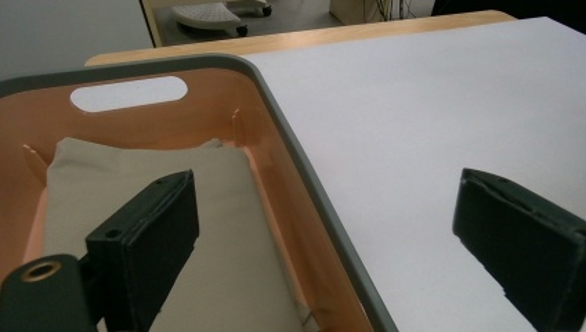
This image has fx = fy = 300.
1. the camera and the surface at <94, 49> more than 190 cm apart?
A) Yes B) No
B)
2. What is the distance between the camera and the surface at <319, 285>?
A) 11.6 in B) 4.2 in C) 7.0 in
C)
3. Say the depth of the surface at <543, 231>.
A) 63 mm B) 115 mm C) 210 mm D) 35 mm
A)
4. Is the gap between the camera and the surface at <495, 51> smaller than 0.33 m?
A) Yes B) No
B)
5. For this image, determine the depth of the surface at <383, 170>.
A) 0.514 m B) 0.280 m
B)
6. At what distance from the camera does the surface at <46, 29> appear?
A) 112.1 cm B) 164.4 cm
A)
